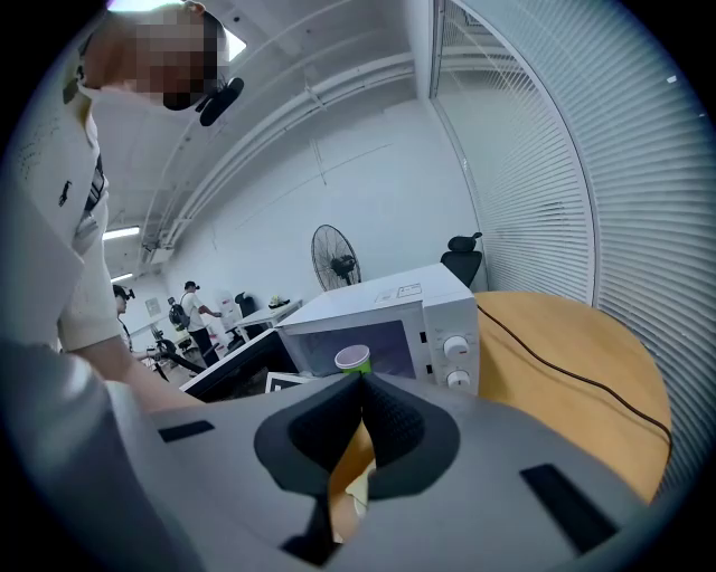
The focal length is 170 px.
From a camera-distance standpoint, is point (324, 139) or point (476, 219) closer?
point (476, 219)

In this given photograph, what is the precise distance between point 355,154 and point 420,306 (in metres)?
2.234

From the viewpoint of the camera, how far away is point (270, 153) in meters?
2.033

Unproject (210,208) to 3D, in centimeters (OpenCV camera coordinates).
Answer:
(-308.8, -160.6, 264.8)

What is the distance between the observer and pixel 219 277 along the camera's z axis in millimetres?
2982

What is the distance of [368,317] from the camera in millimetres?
308

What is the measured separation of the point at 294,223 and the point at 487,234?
232.3 cm

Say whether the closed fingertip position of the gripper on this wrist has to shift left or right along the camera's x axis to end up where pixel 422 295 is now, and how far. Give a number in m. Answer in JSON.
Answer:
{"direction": "right", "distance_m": 0.123}

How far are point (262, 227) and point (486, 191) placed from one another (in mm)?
2895

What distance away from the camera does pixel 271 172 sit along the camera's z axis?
2.112 meters

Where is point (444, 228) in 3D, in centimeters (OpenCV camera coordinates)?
(96.6, -63.1, 169.8)

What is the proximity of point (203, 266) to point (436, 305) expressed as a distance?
4755 millimetres

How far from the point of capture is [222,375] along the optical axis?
256 mm

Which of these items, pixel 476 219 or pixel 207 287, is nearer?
pixel 476 219

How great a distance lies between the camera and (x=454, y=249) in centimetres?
136.0

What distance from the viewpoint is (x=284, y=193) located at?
2.142m

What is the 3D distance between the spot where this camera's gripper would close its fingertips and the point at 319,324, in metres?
0.256

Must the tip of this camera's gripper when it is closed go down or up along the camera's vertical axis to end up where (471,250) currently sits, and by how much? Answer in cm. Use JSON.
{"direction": "up", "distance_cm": 33.5}

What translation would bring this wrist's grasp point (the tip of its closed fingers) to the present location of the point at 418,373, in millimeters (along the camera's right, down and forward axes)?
(130, 127, 198)

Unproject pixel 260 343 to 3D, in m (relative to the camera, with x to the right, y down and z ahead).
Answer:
(-0.231, 0.139, 0.349)

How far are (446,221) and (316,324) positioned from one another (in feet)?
6.153

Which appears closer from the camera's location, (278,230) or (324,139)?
(324,139)

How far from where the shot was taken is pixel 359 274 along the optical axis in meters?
1.690

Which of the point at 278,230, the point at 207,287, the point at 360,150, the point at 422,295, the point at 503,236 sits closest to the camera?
the point at 422,295

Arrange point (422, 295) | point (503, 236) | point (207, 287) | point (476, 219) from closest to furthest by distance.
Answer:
1. point (422, 295)
2. point (503, 236)
3. point (476, 219)
4. point (207, 287)

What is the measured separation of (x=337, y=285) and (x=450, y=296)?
152.0cm

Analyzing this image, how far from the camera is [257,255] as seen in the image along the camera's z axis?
2.545m
